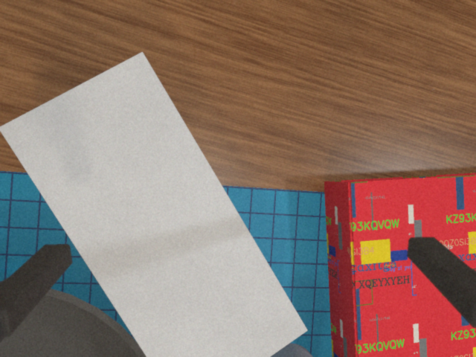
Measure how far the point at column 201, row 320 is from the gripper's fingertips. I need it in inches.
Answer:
2.1 inches
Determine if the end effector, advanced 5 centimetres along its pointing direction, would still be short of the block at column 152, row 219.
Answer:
no
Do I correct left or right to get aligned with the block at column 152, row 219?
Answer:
left
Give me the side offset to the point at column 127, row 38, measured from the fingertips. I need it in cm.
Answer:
left 5.5 centimetres
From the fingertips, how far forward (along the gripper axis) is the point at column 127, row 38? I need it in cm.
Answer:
9.6 centimetres
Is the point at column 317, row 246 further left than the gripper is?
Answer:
no
